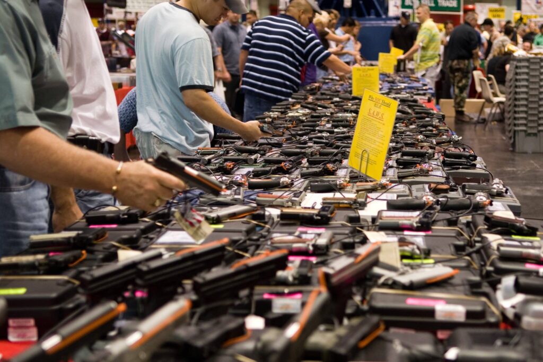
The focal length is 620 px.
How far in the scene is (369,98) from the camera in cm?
259

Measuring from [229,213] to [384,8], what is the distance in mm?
16094

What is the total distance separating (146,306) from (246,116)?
470cm

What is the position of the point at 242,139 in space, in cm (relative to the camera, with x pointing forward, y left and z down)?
(386, 18, -26)

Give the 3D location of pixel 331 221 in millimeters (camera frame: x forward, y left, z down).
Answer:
(2041, -196, 132)

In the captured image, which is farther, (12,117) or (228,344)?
(12,117)

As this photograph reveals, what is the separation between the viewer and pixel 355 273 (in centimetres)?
137

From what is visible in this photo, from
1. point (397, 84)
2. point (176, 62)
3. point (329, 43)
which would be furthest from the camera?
point (329, 43)

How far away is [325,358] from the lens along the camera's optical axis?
1152 mm

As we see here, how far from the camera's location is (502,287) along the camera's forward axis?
4.77 feet

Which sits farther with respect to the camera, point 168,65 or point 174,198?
point 168,65

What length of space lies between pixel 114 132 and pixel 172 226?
3.09ft

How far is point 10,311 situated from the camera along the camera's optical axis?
1385mm

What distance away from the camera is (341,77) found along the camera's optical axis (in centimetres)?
716

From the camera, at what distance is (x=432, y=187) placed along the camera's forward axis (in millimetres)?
2449

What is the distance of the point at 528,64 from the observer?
8.38m

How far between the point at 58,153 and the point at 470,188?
1.58 m

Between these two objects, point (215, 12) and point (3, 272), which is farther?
point (215, 12)

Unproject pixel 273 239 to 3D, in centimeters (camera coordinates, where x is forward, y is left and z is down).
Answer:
(182, -1, 17)

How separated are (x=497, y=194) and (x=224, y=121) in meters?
1.48

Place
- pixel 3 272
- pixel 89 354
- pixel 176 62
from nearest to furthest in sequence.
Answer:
pixel 89 354, pixel 3 272, pixel 176 62

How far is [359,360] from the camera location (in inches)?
46.2

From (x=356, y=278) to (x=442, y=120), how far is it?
10.6 feet
